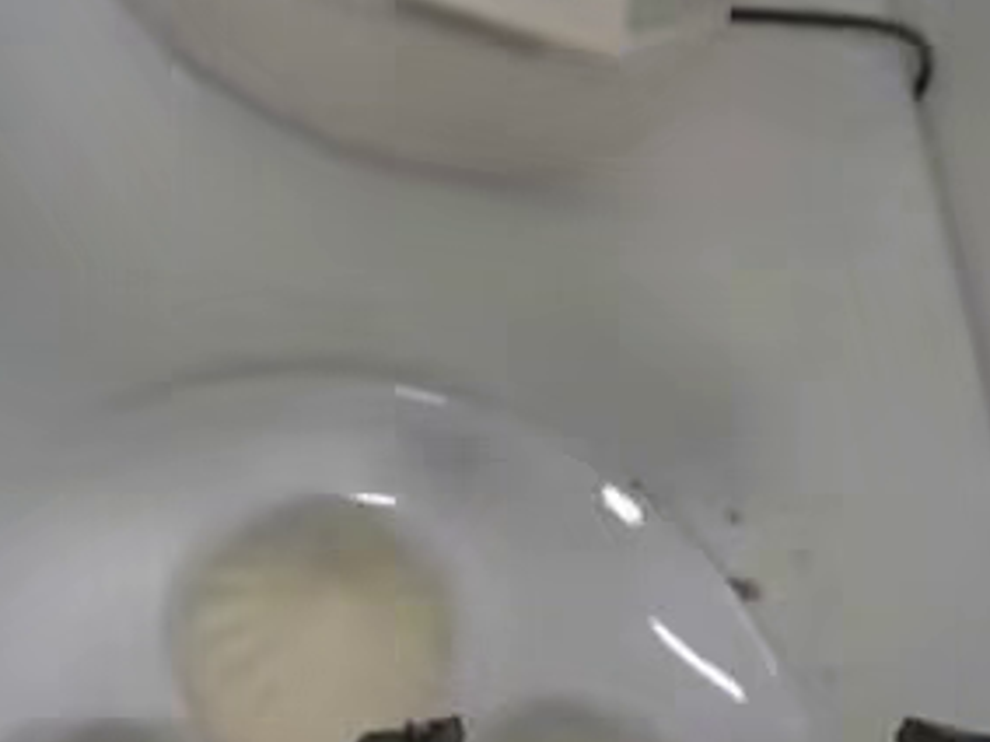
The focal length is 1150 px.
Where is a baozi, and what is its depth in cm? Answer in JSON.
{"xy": [309, 624], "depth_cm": 35.4}
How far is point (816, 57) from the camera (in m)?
0.544
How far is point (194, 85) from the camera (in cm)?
41.1
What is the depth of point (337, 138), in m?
0.427
